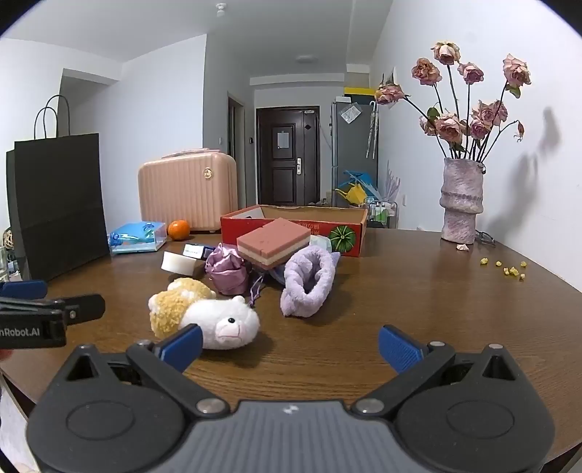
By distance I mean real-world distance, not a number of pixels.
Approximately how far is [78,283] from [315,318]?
475mm

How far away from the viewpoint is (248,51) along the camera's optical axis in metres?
2.90

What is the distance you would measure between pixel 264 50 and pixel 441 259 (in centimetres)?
384.7

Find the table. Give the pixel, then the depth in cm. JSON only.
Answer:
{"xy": [418, 309], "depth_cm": 34.1}

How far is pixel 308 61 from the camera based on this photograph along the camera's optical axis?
3.31 meters

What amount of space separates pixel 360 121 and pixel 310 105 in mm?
1949

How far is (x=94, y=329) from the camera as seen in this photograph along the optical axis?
284mm

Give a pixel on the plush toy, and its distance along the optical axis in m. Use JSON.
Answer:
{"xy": [204, 315], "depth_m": 0.249}

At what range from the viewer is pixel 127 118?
263.6 cm

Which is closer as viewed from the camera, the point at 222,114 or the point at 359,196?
the point at 359,196

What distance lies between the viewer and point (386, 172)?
2567 mm

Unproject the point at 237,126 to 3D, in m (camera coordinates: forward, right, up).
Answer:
(3.913, -0.874, 2.198)

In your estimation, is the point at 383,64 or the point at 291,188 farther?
the point at 291,188

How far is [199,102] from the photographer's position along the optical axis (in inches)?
99.44

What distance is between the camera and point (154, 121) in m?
2.63

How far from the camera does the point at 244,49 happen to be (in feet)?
9.28

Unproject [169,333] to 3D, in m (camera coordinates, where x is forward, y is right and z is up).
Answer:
(0.247, -0.124, -0.071)

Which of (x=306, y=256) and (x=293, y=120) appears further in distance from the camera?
(x=293, y=120)

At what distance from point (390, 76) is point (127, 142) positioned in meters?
3.13
